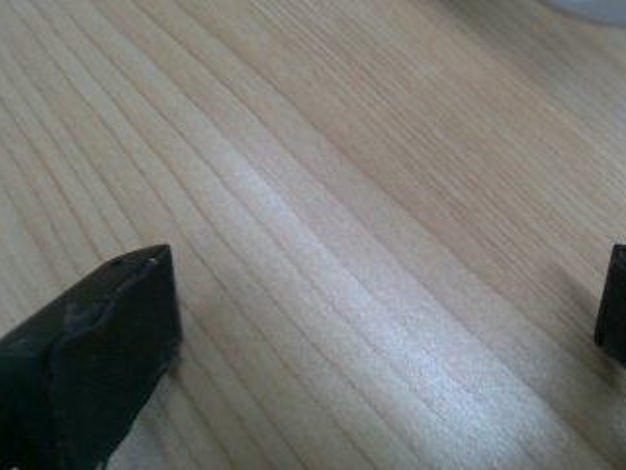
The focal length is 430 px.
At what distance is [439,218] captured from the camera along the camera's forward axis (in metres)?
0.108

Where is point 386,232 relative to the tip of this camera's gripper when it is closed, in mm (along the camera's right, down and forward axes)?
(0, -7, -3)

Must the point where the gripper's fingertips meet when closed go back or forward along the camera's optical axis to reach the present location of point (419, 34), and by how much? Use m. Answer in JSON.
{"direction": "forward", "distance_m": 0.026}

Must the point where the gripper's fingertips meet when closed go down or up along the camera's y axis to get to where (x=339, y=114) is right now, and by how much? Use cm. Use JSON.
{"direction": "up", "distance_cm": 4.2}

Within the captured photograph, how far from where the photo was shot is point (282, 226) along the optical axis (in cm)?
11.1

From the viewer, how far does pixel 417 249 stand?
0.345ft

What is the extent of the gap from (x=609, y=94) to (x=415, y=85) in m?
0.059

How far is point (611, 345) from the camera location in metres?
0.080

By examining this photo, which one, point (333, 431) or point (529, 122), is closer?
point (333, 431)

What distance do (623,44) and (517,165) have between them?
0.208 feet

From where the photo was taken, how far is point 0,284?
0.111 meters

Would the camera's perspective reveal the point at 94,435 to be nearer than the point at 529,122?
Yes

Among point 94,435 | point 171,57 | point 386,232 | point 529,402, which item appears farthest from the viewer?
point 171,57

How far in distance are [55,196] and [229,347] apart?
6.6 centimetres

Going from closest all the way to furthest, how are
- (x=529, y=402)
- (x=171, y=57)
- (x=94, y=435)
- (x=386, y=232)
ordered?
1. (x=94, y=435)
2. (x=529, y=402)
3. (x=386, y=232)
4. (x=171, y=57)

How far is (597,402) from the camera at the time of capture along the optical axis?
0.284 ft

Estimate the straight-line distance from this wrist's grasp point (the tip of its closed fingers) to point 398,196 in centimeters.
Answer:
1.7

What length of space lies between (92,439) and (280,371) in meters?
0.041

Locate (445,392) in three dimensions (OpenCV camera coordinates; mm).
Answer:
(29, 34, 91)

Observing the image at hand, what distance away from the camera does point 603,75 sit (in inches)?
4.88

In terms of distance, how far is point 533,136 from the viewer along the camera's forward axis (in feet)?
0.383

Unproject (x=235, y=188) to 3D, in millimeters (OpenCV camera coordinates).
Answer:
(-21, -12, 117)

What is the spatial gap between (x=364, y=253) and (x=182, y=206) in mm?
50

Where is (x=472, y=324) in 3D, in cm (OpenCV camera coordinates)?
(3.7, 2.1, 9.6)

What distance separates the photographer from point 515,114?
0.394 ft

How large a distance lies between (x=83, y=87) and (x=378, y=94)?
0.301ft
